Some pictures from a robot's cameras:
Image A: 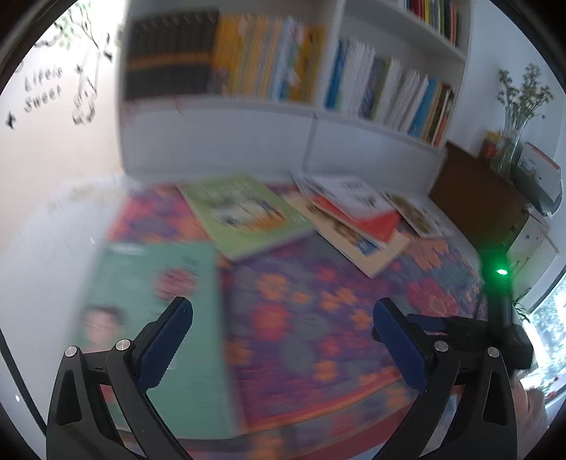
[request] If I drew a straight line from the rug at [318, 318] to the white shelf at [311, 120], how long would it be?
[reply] about 0.442m
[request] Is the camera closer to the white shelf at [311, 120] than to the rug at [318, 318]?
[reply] no
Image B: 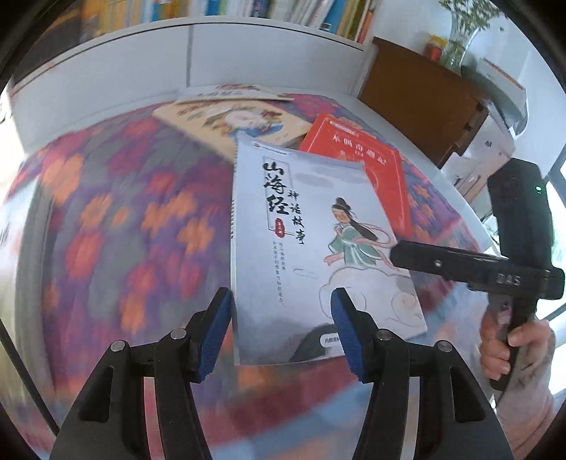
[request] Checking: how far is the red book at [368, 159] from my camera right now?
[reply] about 0.296m
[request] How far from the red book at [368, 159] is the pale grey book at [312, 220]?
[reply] about 0.183m
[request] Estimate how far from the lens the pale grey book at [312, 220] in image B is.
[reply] about 0.185m
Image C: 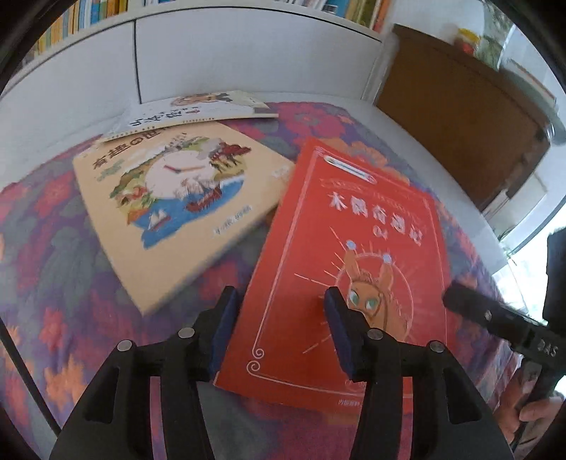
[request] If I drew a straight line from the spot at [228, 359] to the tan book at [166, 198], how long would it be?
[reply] about 0.121m
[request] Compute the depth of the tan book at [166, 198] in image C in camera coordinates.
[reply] about 0.148m
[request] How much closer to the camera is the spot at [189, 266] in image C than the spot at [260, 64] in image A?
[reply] 0.269m
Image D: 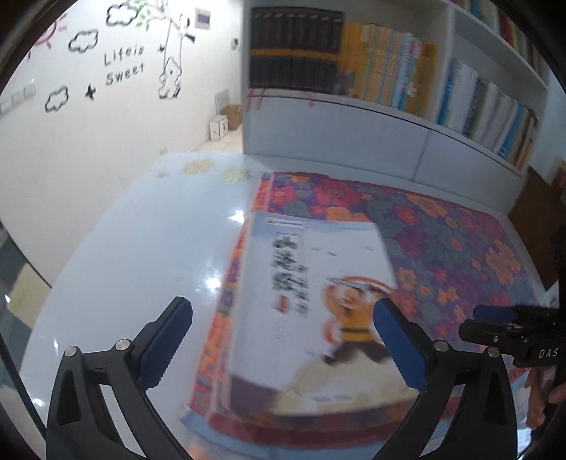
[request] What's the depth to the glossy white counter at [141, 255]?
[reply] about 0.315m
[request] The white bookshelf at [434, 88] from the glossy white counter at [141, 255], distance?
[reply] about 0.779m
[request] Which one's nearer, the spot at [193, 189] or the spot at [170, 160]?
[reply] the spot at [193, 189]
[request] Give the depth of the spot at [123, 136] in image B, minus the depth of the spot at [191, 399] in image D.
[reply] 0.065m
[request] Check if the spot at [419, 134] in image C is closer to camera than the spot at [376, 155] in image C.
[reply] no
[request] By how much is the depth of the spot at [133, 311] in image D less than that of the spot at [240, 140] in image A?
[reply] 0.232m
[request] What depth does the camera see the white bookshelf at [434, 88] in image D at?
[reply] about 0.368m
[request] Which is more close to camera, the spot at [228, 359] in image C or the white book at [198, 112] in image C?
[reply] the spot at [228, 359] in image C
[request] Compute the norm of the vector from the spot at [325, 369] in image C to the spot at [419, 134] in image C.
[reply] about 0.475m
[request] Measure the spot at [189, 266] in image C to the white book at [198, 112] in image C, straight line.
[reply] about 0.213m
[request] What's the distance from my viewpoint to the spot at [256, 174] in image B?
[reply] about 0.194m
